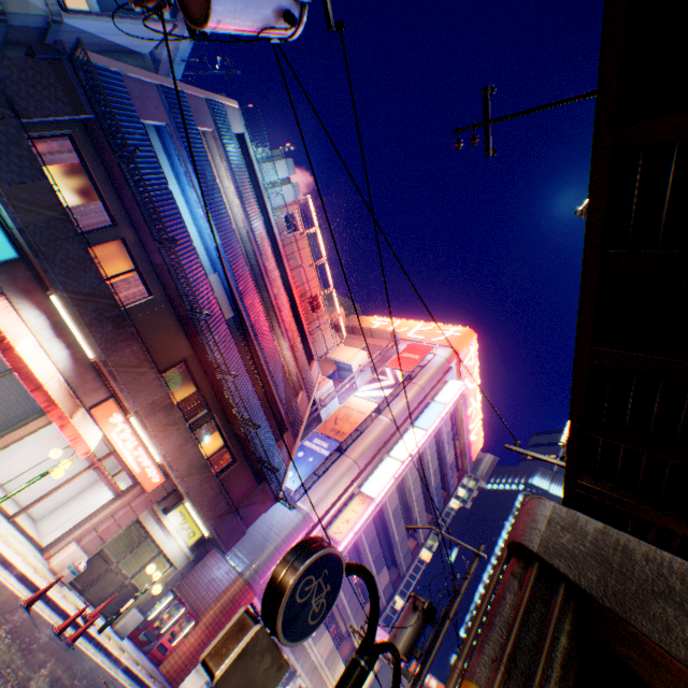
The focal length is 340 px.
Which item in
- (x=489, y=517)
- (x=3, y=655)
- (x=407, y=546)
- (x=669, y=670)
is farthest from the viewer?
(x=489, y=517)

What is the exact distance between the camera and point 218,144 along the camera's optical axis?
16.3m

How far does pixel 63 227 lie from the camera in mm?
9422

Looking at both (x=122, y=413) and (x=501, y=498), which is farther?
(x=501, y=498)

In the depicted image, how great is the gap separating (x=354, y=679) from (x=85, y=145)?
14.2 metres

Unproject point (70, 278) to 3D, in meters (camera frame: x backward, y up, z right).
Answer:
(-9.69, 1.83, -7.70)

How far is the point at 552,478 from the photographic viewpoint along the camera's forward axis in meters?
76.4

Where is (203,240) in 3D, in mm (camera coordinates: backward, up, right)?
(-15539, 4686, -6337)

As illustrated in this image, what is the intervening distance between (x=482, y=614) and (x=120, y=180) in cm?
1532

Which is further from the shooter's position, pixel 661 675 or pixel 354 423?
pixel 354 423

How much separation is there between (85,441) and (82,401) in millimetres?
1429

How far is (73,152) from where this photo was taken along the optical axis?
34.8 ft

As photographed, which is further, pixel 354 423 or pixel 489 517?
pixel 489 517

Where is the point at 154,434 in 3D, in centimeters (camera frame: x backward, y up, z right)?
(-1203, -318, -664)

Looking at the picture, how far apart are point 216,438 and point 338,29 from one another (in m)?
15.3

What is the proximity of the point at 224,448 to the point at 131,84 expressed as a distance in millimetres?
14469

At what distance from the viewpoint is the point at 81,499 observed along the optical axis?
45.8 feet

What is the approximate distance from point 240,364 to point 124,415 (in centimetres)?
469

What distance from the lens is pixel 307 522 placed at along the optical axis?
66.1 ft

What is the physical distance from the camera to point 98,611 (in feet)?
36.1

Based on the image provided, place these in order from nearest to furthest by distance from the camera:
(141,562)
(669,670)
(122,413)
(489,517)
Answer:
(669,670) < (122,413) < (141,562) < (489,517)

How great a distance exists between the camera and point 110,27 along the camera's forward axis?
12078mm

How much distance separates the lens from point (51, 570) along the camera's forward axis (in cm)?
1107
